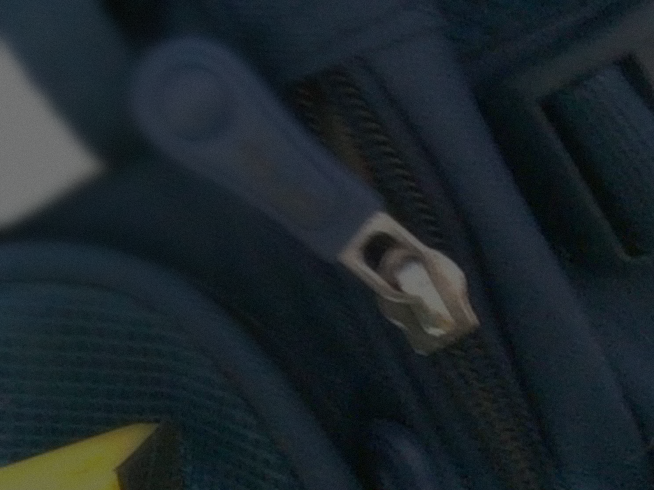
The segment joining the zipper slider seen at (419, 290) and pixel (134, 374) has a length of 3.9 centimetres.
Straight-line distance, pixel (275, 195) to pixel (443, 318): 2.6 centimetres.
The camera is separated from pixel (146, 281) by 9.4 centimetres.
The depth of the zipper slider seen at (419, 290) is 8.6 centimetres.
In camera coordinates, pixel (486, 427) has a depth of 9.2 centimetres.
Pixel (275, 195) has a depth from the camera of 8.1 centimetres.
